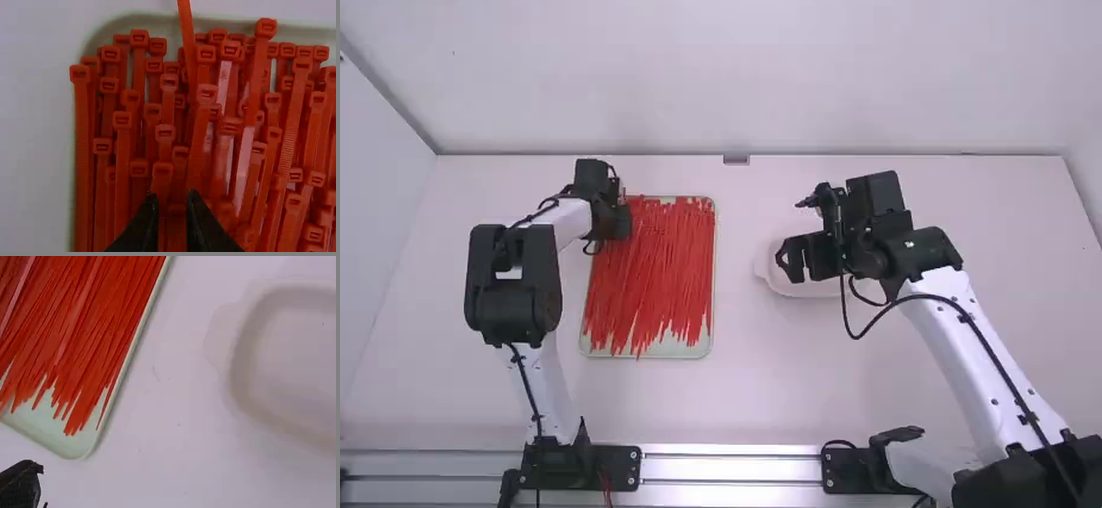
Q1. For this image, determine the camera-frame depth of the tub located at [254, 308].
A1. About 28.1 cm.

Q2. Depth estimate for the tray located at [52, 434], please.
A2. About 38.6 cm.

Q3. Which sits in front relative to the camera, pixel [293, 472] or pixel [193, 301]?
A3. Pixel [293, 472].

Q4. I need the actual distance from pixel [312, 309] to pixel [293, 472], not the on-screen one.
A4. About 15.4 cm.

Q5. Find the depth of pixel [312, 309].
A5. About 29.1 cm.

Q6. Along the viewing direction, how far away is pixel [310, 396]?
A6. About 29.0 cm.

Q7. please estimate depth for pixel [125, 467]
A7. About 35.2 cm.

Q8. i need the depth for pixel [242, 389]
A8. About 31.2 cm.

